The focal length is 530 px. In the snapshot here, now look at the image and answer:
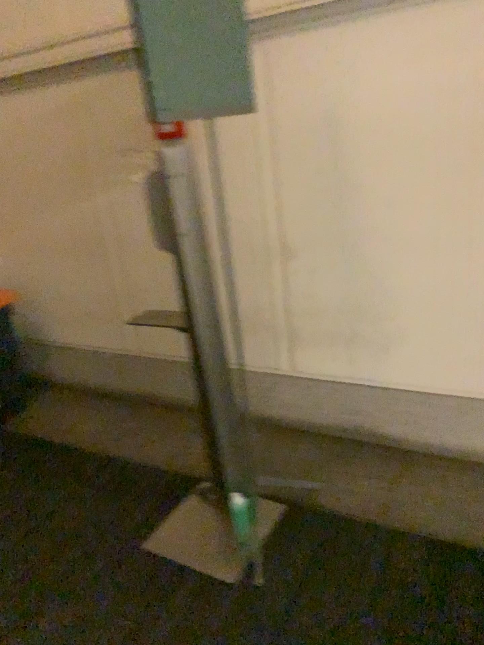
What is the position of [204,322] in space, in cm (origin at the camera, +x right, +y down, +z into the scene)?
(-11, 2, 165)

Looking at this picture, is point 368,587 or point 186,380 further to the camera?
point 186,380

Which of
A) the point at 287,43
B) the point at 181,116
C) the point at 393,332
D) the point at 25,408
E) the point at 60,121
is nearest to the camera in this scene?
the point at 181,116

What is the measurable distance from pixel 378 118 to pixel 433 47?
0.88ft

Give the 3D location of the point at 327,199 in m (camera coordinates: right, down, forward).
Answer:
(0.34, -0.46, 2.08)

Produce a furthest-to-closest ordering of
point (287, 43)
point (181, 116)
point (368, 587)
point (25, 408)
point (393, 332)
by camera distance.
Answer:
point (25, 408)
point (393, 332)
point (287, 43)
point (368, 587)
point (181, 116)

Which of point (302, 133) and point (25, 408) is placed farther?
point (25, 408)

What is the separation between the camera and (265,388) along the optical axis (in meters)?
2.58

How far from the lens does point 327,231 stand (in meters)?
2.12

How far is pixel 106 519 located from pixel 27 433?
93 centimetres

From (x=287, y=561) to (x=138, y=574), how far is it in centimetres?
50

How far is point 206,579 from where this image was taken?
1744mm

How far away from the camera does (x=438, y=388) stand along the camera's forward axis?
212 cm

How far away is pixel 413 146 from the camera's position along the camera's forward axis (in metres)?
1.85

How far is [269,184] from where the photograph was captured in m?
2.17

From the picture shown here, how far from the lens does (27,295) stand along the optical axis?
3.25 meters

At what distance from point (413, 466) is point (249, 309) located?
0.96 m

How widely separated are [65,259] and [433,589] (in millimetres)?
2356

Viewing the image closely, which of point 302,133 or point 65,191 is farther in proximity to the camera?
point 65,191

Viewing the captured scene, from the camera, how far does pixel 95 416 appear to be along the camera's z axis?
2.88 meters

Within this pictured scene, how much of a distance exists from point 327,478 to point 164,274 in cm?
123

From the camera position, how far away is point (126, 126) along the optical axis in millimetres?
2430

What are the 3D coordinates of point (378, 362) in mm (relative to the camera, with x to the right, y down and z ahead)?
(573, 198, 2217)
